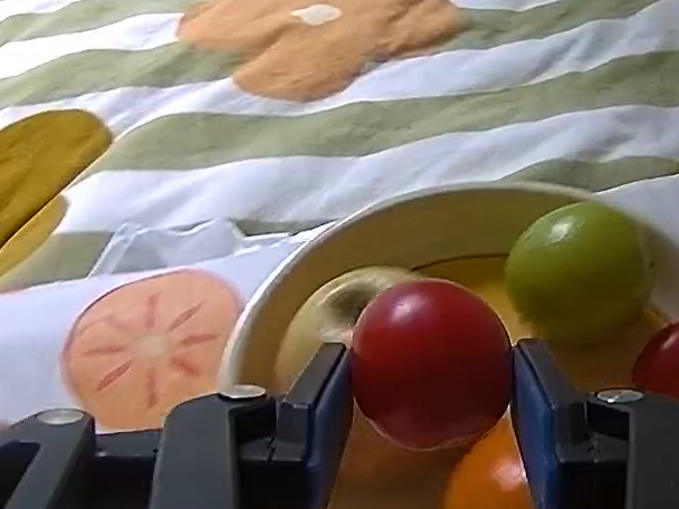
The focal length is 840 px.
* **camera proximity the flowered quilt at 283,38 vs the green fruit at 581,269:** green fruit
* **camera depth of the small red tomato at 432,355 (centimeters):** 14
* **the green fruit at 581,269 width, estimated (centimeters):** 5
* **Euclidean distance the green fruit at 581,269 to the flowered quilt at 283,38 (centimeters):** 59
